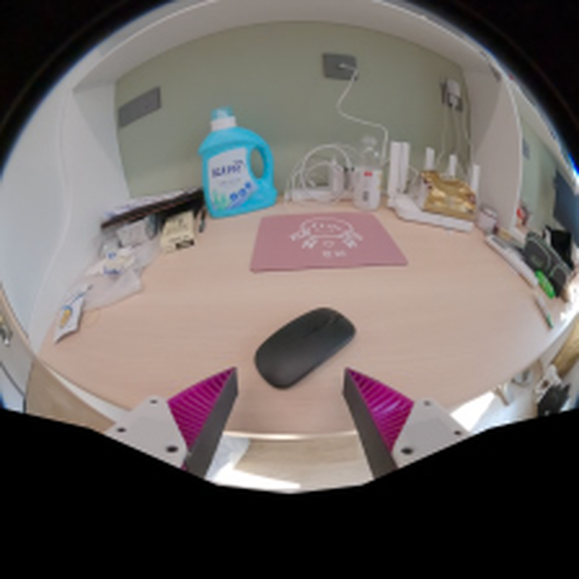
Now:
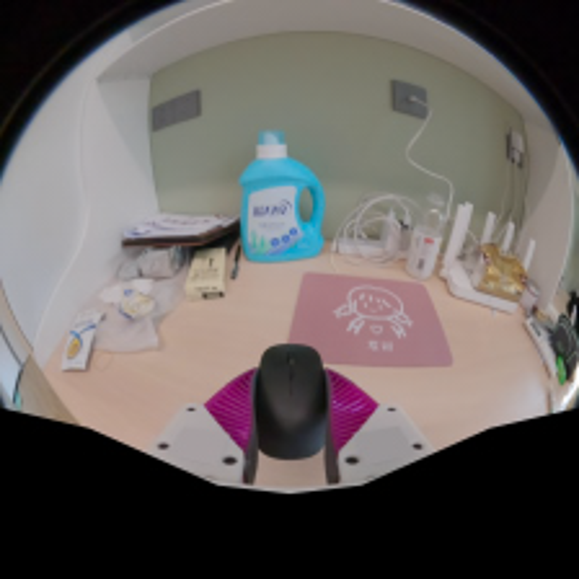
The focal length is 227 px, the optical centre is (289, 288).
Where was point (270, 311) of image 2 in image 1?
[234, 245]
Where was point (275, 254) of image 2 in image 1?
[235, 207]
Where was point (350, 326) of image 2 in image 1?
[304, 244]
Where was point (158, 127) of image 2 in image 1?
[125, 124]
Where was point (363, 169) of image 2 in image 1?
[304, 128]
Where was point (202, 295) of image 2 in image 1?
[176, 246]
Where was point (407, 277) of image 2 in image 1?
[355, 210]
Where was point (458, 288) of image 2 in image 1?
[405, 210]
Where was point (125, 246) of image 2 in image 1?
[104, 228]
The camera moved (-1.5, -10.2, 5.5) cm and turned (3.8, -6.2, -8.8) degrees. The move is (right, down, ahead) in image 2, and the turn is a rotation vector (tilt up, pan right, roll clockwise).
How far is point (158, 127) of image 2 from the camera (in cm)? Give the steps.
Match in image 1: (125, 124)
Lens distortion: too large to triangulate
Estimated depth ≈ 43.7 cm
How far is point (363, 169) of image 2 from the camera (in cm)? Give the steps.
Match in image 1: (304, 128)
Lens distortion: too large to triangulate
Estimated depth ≈ 45.1 cm
